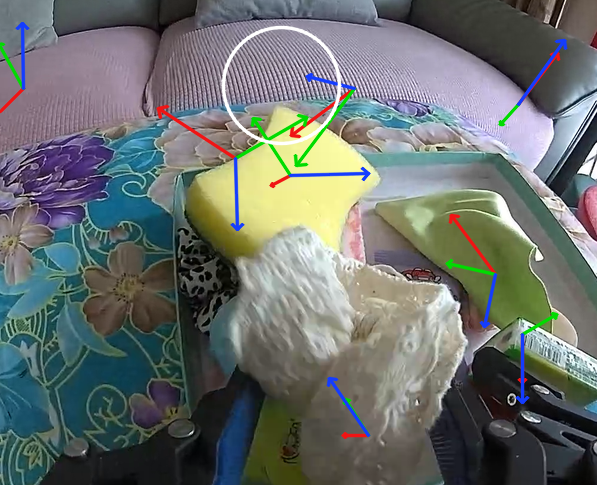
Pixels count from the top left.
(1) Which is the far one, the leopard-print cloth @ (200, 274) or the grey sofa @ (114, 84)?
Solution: grey sofa
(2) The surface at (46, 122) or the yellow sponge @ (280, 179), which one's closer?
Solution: yellow sponge @ (280, 179)
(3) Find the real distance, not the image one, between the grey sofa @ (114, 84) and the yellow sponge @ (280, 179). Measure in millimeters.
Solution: 438
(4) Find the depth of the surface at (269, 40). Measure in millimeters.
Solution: 564
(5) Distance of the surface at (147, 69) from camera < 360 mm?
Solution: no
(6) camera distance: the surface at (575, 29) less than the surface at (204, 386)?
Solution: no
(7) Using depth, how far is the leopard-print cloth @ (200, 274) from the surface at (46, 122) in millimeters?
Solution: 372
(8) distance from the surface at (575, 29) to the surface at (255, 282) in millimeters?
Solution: 1323
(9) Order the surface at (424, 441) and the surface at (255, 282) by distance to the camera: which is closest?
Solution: surface at (424, 441)
